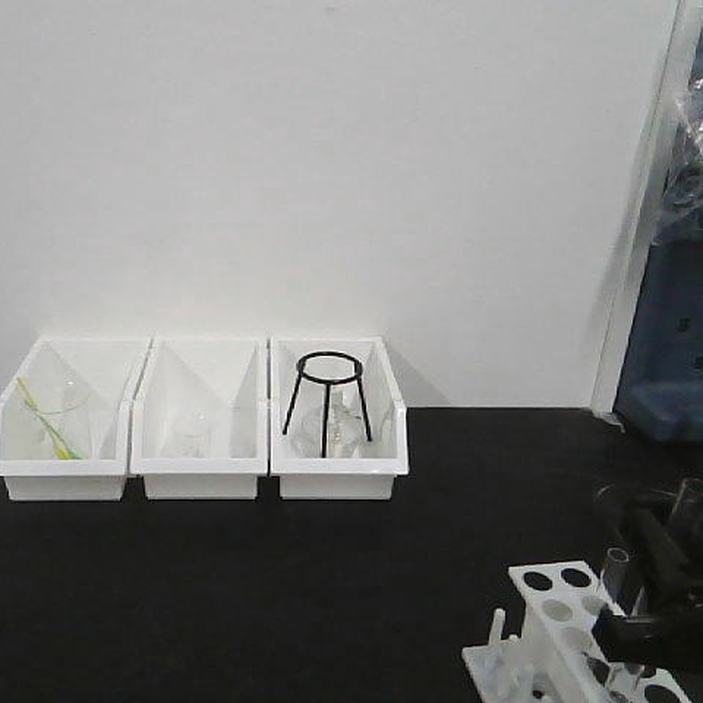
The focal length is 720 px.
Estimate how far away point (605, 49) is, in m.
0.844
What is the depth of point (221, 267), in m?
0.949
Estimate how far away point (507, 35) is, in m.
0.840
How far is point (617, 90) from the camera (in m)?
0.862
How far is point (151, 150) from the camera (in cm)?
88.8
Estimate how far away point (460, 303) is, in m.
0.968
